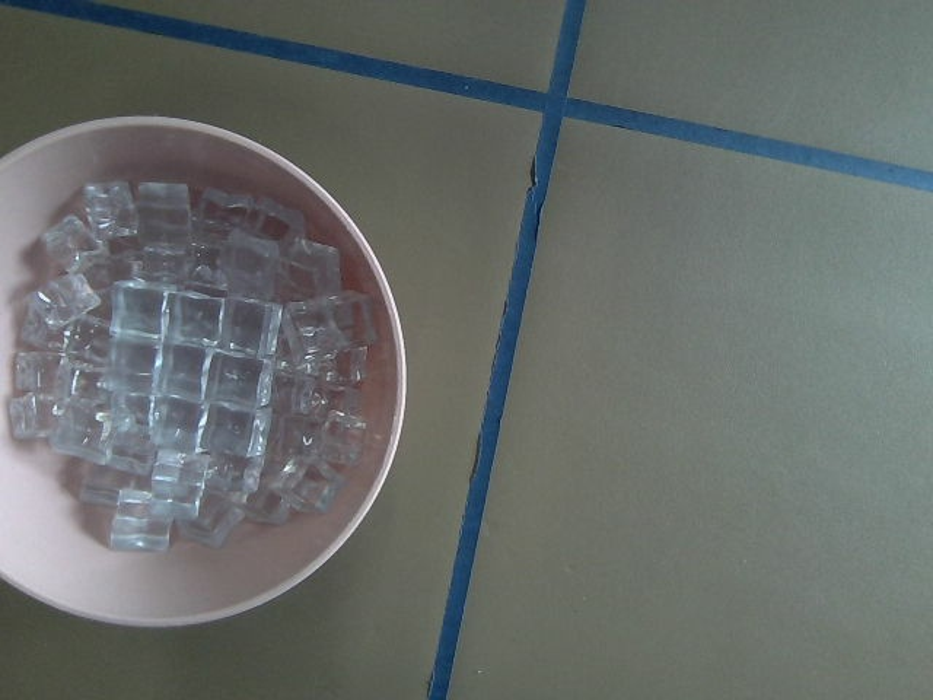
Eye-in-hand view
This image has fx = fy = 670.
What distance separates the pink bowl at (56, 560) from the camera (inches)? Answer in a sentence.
The z-distance from the camera to the pink bowl at (56, 560) is 11.3 in.
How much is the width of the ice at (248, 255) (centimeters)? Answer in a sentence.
The breadth of the ice at (248, 255) is about 2.6 cm.
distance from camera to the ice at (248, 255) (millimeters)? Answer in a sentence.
From where the picture was taken, the ice at (248, 255) is about 308 mm away.
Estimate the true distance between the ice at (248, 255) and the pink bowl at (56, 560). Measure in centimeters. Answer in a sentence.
A straight line from the ice at (248, 255) to the pink bowl at (56, 560) would be 15.5 cm long.
